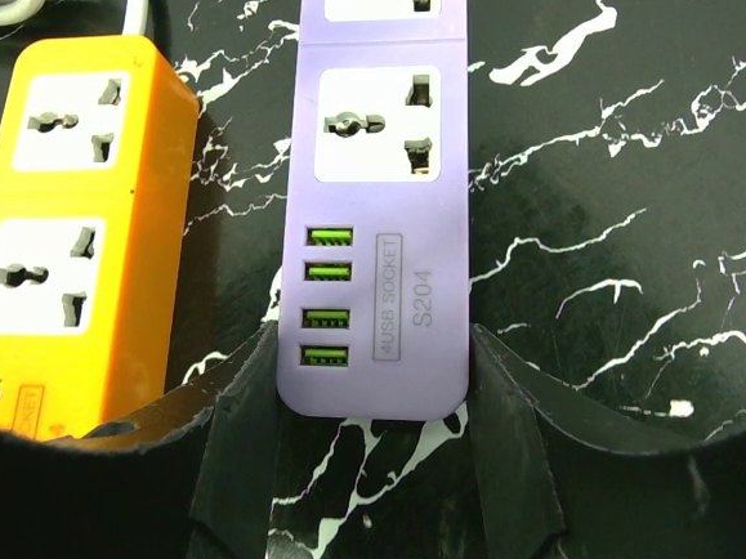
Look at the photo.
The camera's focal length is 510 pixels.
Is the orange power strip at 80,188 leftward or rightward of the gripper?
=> left
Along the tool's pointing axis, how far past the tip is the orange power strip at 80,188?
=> 3.3 cm
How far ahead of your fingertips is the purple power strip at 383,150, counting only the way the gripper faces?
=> 3.0 cm
